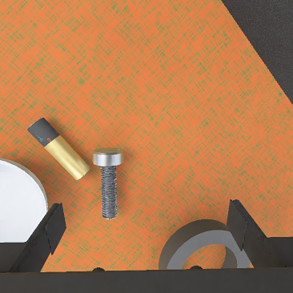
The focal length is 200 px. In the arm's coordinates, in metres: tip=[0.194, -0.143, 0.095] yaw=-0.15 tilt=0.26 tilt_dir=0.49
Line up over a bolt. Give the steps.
Bolt: at (108, 178)
Going straight down, the gripper lands at: (127, 168)
Offset right in the image: about -0.021 m
Offset up in the image: about -0.001 m
Image right, in the arm's axes = (cos(yaw), sin(yaw)) = (cos(-0.15), sin(-0.15)) = (0.989, -0.149)
Image up, in the arm's axes = (-sin(yaw), cos(yaw)) = (0.149, 0.989)
Move = offset right * image right + offset up * image up = -0.021 * (0.989, -0.149) + (-0.001) * (0.149, 0.989) = (-0.021, 0.002) m
Target = tip + move = (0.194, -0.143) + (-0.021, 0.002) = (0.173, -0.141) m
Distance to move = sqrt((-0.021)^2 + 0.002^2) = 0.021 m
Lined up before moving (within 0.02 m)? 0.021 >= 0.02, so no
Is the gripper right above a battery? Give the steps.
Battery: at (58, 148)
Going straight down, the gripper lands at: (127, 168)
Offset right in the image: about -0.064 m
Offset up in the image: about 0.030 m
Image right, in the arm's axes = (cos(yaw), sin(yaw)) = (cos(-0.15), sin(-0.15)) = (0.989, -0.149)
Image up, in the arm's axes = (-sin(yaw), cos(yaw)) = (0.149, 0.989)
Move = offset right * image right + offset up * image up = -0.064 * (0.989, -0.149) + 0.030 * (0.149, 0.989) = (-0.059, 0.039) m
Target = tip + move = (0.194, -0.143) + (-0.059, 0.039) = (0.135, -0.104) m
Distance to move = sqrt((-0.059)^2 + 0.039^2) = 0.071 m
Lined up (within 0.02 m)? 0.071 >= 0.02, so no
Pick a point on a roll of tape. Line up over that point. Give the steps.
Roll of tape: at (198, 238)
Going straight down, the gripper lands at: (127, 168)
Offset right in the image: about 0.076 m
Offset up in the image: about -0.083 m
Image right, in the arm's axes = (cos(yaw), sin(yaw)) = (cos(-0.15), sin(-0.15)) = (0.989, -0.149)
Image up, in the arm's axes = (-sin(yaw), cos(yaw)) = (0.149, 0.989)
Move = offset right * image right + offset up * image up = 0.076 * (0.989, -0.149) + (-0.083) * (0.149, 0.989) = (0.063, -0.093) m
Target = tip + move = (0.194, -0.143) + (0.063, -0.093) = (0.257, -0.236) m
Distance to move = sqrt(0.063^2 + (-0.093)^2) = 0.112 m
Lined up before moving (within 0.02 m)? 0.112 >= 0.02, so no
